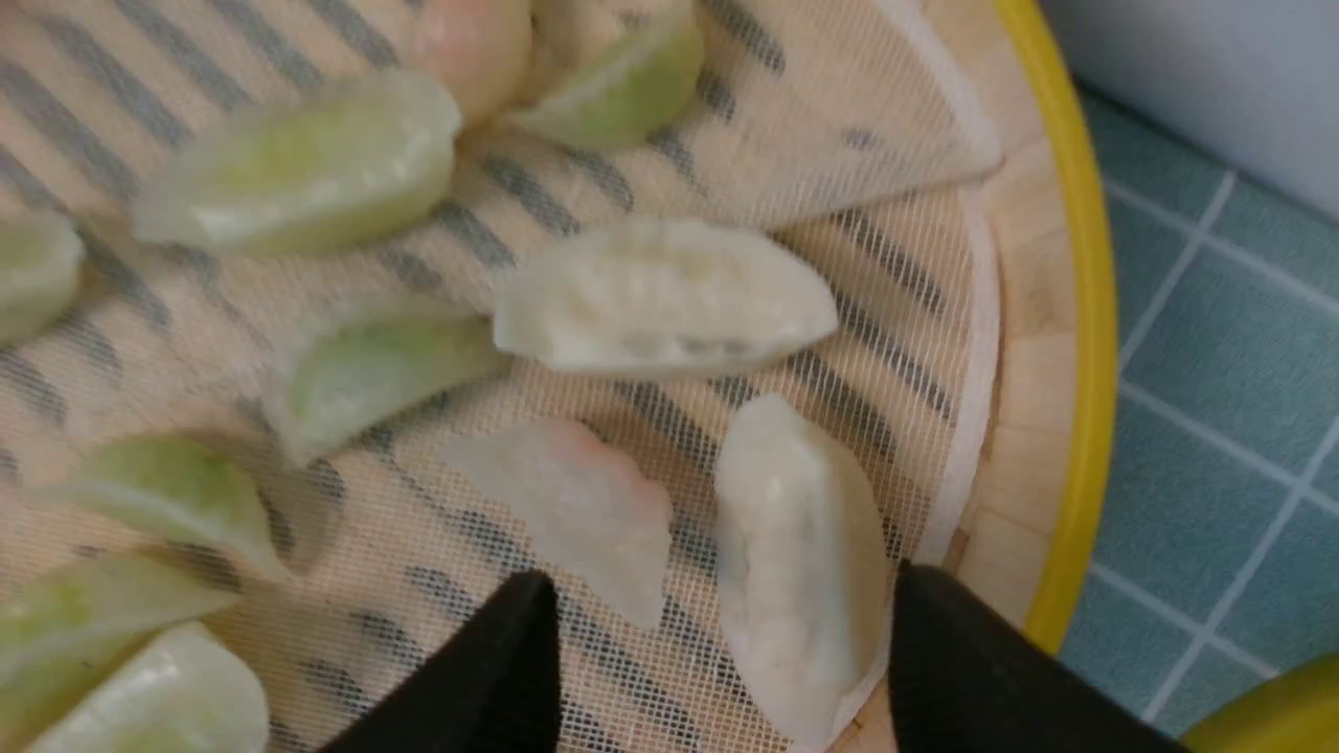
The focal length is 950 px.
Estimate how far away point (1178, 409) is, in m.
0.219
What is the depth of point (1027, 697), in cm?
7.7
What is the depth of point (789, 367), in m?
0.191
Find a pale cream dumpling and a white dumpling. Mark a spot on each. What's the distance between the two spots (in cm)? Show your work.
Pale cream dumpling: pixel (541, 466), depth ≈ 18.3 cm
White dumpling: pixel (657, 299), depth ≈ 17.7 cm
Gap in the image plane ≈ 3.9 cm
Depth gap = 18.3 - 17.7 = 0.6 cm
Straight-line distance = √(gap in the image plane² + depth gap²) = √(3.9² + 0.6²) = 3.9 cm
